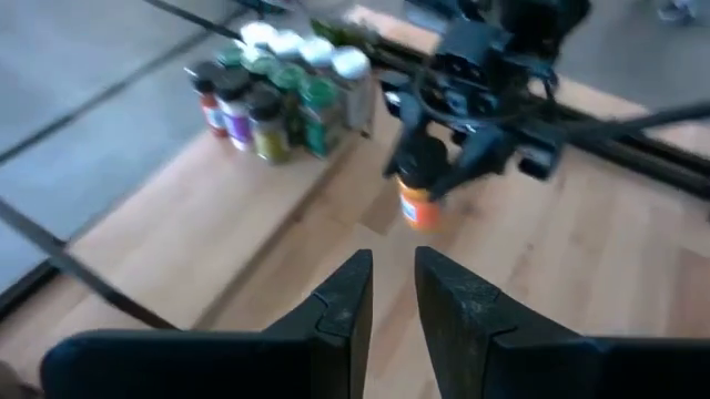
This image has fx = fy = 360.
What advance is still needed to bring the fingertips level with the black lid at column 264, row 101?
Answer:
34.6 centimeters
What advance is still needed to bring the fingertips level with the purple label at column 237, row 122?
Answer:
38.3 centimeters
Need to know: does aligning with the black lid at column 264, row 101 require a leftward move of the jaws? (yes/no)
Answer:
yes
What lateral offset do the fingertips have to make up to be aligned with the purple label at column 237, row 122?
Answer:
left by 16.9 centimeters
